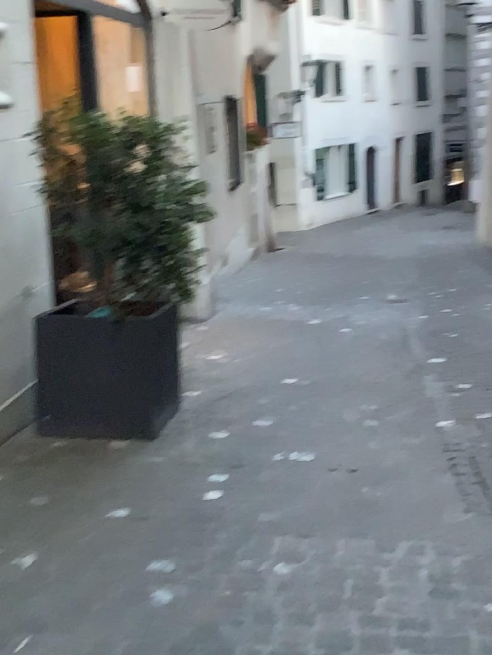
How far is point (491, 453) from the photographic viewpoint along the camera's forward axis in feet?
13.5

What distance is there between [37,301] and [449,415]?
7.40ft

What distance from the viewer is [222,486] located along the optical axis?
383 cm

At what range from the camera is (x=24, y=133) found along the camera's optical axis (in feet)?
15.1

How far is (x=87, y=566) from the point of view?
10.1 ft

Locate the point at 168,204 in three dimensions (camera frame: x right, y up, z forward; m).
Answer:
(-0.39, 0.61, 4.42)

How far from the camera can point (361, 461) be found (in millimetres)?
4105

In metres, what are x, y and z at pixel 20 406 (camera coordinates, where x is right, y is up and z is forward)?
(-1.14, -0.40, 4.62)

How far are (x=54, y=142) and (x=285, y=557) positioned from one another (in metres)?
2.44

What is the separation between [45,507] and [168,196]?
1.63 m

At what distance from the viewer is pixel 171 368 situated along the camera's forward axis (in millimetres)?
4649

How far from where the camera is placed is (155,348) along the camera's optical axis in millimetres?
4500

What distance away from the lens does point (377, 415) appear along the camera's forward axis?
4756 mm

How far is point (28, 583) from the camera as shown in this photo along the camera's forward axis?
2.97 m

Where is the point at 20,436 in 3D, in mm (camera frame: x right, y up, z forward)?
(-1109, -531, 4505)
